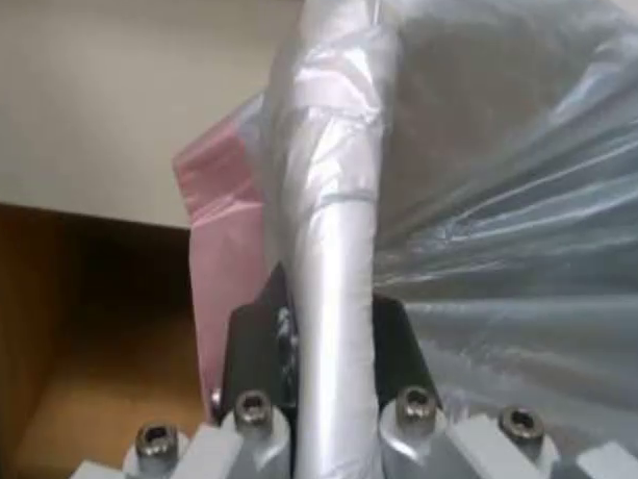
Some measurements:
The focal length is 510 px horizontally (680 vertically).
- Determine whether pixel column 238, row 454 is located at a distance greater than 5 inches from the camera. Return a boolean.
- false
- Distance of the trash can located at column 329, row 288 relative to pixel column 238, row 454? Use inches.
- 1.3 inches
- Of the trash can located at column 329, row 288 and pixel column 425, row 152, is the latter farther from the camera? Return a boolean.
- true
